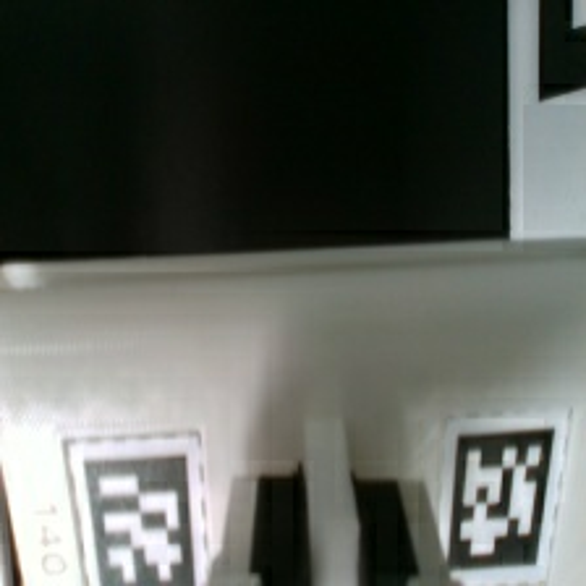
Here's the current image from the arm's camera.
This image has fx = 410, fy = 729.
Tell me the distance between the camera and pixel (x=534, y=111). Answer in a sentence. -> The camera depth at pixel (x=534, y=111) is 14.9 cm.
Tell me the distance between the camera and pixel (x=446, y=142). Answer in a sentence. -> The camera depth at pixel (x=446, y=142) is 14.6 cm.
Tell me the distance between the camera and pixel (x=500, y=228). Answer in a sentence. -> The camera depth at pixel (x=500, y=228) is 15.3 cm.
